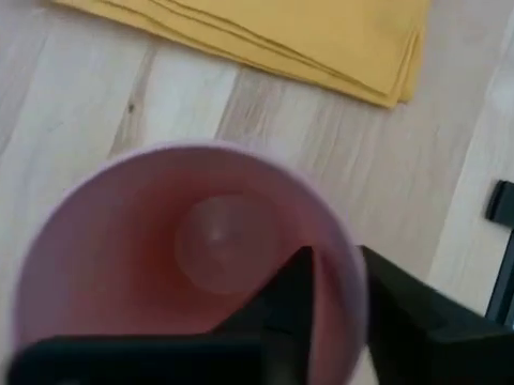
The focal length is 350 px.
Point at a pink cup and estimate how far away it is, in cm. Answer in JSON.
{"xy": [164, 241], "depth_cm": 14.2}
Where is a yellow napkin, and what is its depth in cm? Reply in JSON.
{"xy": [343, 44], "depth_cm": 17.9}
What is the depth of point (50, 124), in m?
0.171
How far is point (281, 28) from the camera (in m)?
0.176
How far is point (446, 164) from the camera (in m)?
0.199
